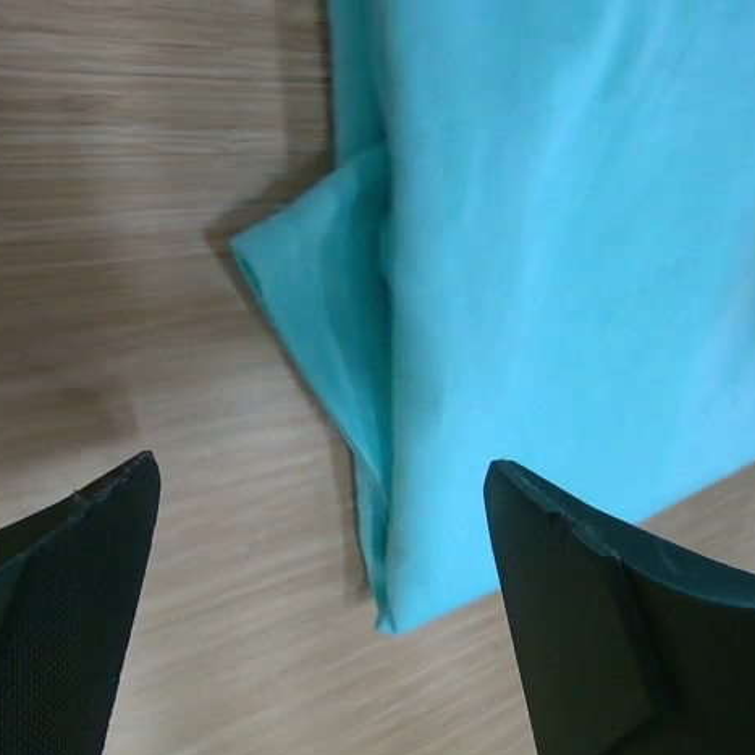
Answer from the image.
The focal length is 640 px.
The gap between the jaw tips and the mint cloth located at <571, 259> is about 3.6 inches.
